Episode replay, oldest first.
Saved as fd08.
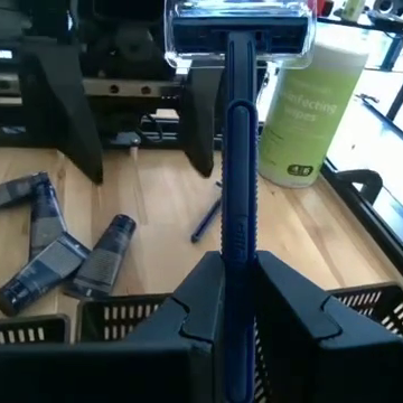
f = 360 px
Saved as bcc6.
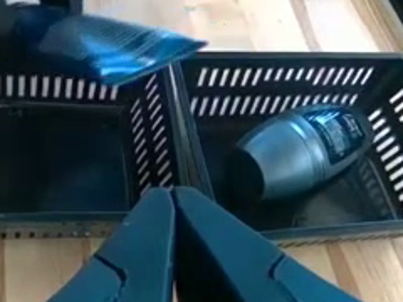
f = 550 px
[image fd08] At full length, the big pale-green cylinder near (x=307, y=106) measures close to 20.8 cm.
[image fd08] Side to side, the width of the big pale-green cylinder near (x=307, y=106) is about 9.8 cm.
